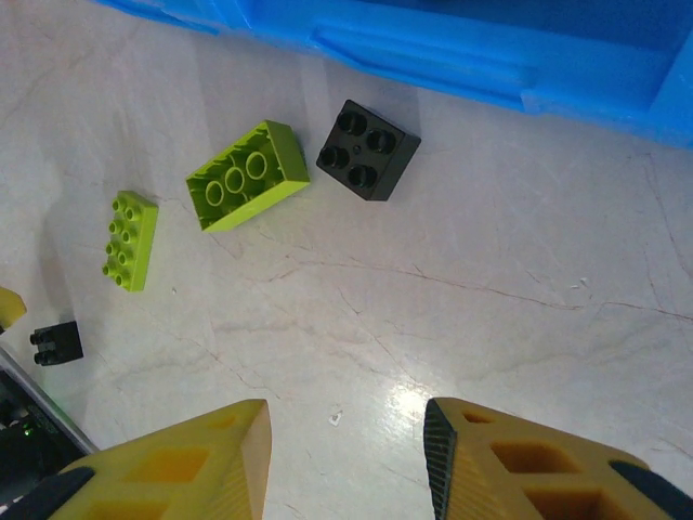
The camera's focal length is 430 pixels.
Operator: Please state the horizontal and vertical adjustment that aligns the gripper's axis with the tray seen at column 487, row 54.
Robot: Right: 3.8 cm, then up: 7.2 cm
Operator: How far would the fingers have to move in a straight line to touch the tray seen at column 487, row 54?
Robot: Roughly 10.1 cm
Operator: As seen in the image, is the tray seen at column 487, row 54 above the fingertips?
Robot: Yep
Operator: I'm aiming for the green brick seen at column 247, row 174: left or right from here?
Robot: Left
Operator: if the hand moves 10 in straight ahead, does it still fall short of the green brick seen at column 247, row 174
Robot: Nope
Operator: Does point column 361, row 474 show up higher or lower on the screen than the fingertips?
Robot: Lower
